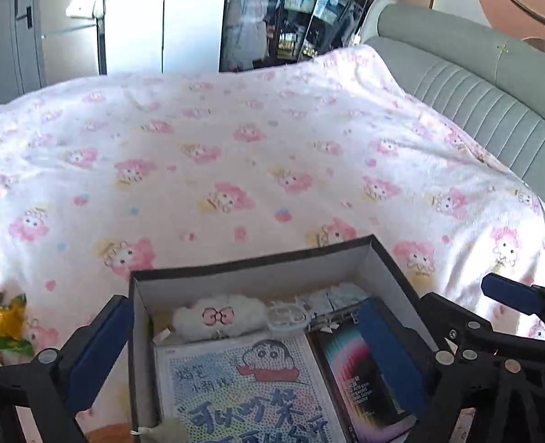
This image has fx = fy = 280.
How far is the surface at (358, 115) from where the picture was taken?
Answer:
82.9 cm
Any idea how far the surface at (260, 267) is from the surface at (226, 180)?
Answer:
28.8 cm
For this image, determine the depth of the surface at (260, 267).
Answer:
31.1 cm
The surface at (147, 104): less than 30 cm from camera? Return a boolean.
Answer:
False
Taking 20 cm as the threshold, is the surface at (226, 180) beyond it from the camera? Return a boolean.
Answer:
True
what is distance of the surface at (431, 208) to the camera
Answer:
52.5 cm
